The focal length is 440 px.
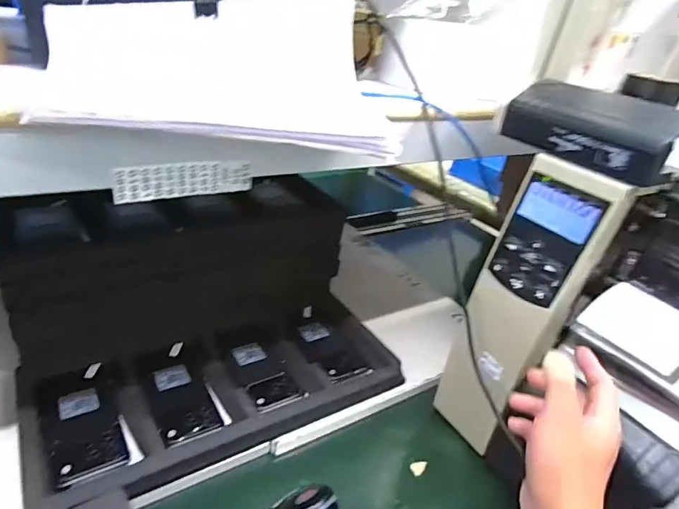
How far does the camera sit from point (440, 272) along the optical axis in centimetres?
144.7

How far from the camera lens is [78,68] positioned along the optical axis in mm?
389

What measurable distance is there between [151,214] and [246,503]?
16.84 inches

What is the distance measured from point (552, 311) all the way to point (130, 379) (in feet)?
1.69

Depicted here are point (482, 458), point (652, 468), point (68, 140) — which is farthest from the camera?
point (482, 458)

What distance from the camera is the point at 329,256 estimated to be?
753 mm

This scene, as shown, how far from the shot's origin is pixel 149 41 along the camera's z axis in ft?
1.33

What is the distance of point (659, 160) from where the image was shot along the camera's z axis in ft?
1.30

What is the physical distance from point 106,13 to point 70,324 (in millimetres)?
379

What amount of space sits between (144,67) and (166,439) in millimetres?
399

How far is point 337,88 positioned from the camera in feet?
1.55

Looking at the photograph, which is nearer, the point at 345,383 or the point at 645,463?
the point at 645,463

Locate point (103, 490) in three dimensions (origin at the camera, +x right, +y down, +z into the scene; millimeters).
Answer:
(-233, 232, 415)

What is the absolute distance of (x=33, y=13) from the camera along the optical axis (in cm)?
37.9

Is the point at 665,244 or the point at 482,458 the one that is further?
the point at 482,458

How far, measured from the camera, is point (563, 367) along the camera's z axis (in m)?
0.39

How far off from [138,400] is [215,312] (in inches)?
6.45

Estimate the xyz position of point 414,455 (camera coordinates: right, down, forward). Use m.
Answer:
(0.096, 0.267, 0.596)

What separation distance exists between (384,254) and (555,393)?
1.942 ft

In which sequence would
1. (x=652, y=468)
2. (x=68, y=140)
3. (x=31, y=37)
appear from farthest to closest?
(x=652, y=468)
(x=31, y=37)
(x=68, y=140)

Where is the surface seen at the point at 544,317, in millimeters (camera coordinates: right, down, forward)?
(211, 66, 480)

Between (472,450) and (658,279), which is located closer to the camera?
(658,279)

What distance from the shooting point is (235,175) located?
39.9 centimetres
